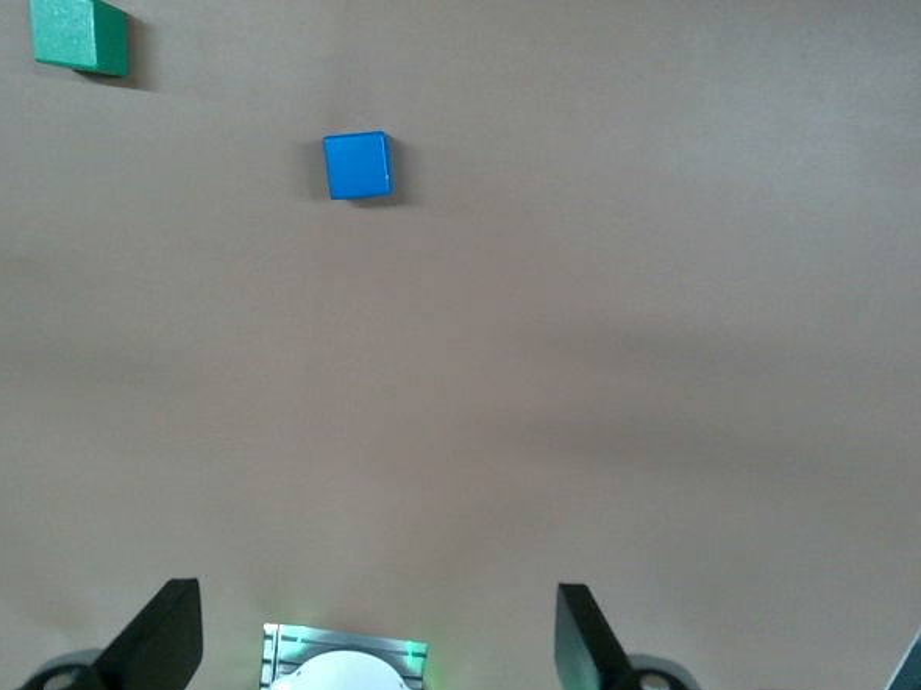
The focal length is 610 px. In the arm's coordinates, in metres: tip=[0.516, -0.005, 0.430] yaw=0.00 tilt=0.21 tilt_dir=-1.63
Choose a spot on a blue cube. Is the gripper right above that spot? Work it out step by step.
Blue cube: at (356, 163)
Where the gripper would land: (414, 292)
Offset right in the image ≈ -0.044 m
Offset up in the image ≈ 0.116 m
Image right, in the arm's axes = (cos(yaw), sin(yaw)) = (cos(0.00), sin(0.00)) = (1.000, 0.000)
Image up, in the arm's axes = (-sin(yaw), cos(yaw)) = (0.000, 1.000)
Move = offset right · image right + offset up · image up = -0.044 · (1.000, 0.000) + 0.116 · (0.000, 1.000) = (-0.044, 0.116) m
Target = tip + move = (0.516, -0.005) + (-0.044, 0.116) = (0.472, 0.111) m
Length of the move = √((-0.044)² + 0.116²) = 0.124 m
Lined up (within 0.02 m)? 0.124 ≥ 0.02, so no
